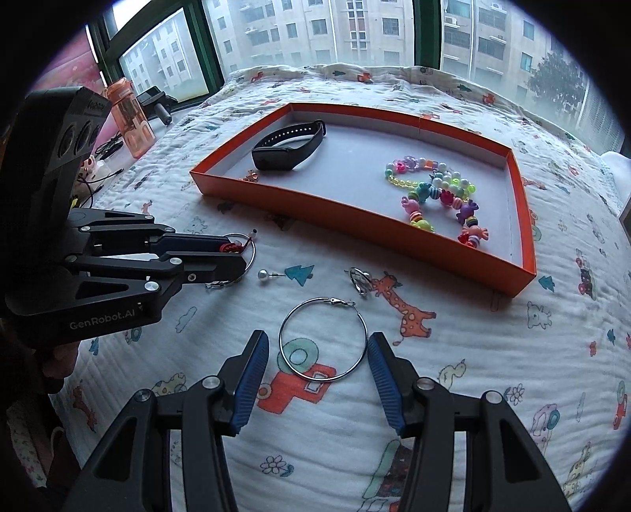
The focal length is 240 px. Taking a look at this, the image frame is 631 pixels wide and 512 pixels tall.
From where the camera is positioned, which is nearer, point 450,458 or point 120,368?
point 450,458

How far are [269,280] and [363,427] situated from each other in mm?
108

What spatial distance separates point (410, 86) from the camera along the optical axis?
34.9 centimetres

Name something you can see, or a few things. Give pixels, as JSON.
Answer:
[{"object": "plain hoop", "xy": [322, 339]}]

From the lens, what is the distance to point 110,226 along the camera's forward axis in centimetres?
11.7

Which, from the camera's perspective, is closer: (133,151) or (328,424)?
(328,424)

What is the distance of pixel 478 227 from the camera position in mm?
147

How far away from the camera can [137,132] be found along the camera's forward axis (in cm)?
36.8

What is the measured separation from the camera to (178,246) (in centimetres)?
14.2

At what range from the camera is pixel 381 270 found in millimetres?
153

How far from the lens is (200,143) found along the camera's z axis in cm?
32.3

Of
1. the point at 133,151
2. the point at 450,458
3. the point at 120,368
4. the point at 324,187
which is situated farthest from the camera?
the point at 133,151

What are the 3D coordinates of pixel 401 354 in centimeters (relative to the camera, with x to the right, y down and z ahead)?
(4.6, 4.5, 12.2)

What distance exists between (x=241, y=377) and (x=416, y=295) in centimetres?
11.0

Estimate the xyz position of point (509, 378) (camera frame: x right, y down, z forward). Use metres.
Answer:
(0.114, 0.063, 0.099)

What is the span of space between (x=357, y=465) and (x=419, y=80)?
0.587 metres

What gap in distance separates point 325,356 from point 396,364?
0.154 feet

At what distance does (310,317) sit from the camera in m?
0.141
